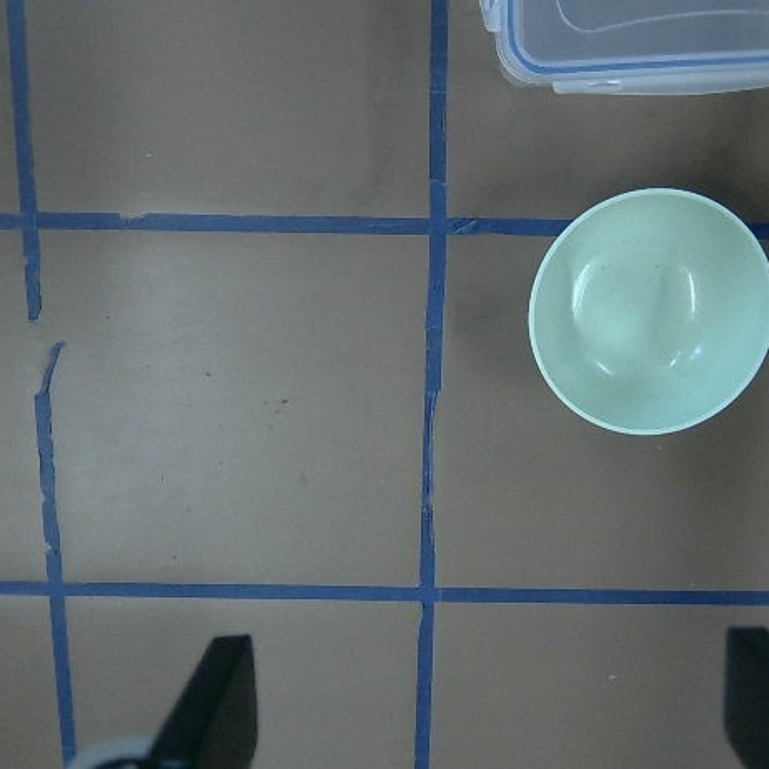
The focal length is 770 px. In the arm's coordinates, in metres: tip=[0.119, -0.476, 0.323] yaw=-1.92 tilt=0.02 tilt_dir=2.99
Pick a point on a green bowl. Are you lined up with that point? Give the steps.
Green bowl: at (653, 312)
Where the gripper would land: (446, 395)
Offset right in the image ≈ 0.127 m
Offset up in the image ≈ 0.049 m
Image right, in the arm's axes = (cos(yaw), sin(yaw)) = (cos(-1.92), sin(-1.92)) = (-0.342, -0.940)
Image up, in the arm's axes = (-sin(yaw), cos(yaw)) = (0.940, -0.342)
Move = offset right · image right + offset up · image up = 0.127 · (-0.342, -0.940) + 0.049 · (0.940, -0.342) = (0.003, -0.136) m
Goal = tip + move = (0.119, -0.476) + (0.003, -0.136) = (0.122, -0.612) m
Length of the move = √(0.003² + (-0.136)²) = 0.136 m
Lined up (within 0.02 m)? 0.136 ≥ 0.02, so no
